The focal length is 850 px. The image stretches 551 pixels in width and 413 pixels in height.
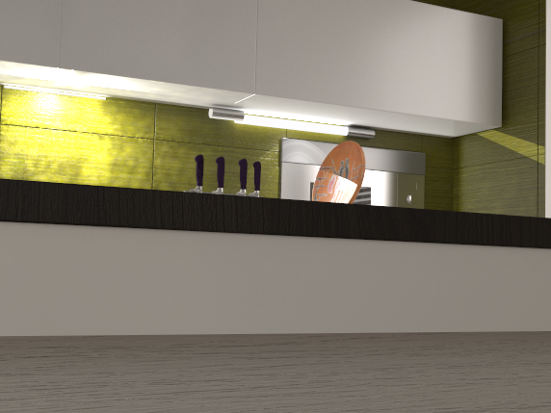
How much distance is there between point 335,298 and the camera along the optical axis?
1.27 m

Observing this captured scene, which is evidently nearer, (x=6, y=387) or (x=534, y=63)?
(x=6, y=387)

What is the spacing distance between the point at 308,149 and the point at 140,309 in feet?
7.27

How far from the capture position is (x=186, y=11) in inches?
110

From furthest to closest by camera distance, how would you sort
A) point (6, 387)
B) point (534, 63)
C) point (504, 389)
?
point (534, 63), point (504, 389), point (6, 387)

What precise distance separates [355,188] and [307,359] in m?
0.44

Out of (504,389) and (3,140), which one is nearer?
(504,389)

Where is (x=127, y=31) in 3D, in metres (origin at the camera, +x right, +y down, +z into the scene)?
(-0.46, -0.55, 2.70)

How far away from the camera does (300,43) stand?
9.72 ft

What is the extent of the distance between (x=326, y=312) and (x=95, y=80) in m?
1.72

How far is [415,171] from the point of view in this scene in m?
3.52

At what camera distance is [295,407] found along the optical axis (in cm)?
146

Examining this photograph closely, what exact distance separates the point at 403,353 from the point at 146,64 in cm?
151

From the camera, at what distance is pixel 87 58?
2643 mm

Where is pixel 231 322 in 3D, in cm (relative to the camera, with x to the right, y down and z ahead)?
(-6, 16, 120)

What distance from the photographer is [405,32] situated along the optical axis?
3.15m

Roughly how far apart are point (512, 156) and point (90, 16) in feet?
5.44

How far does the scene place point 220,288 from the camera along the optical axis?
1197mm

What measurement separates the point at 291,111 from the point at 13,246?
7.03ft

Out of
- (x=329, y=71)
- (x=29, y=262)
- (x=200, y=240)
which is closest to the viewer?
(x=29, y=262)

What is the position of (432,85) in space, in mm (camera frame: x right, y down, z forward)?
(588, -456, 3191)

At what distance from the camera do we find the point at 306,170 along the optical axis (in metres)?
3.31

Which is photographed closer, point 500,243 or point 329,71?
point 500,243
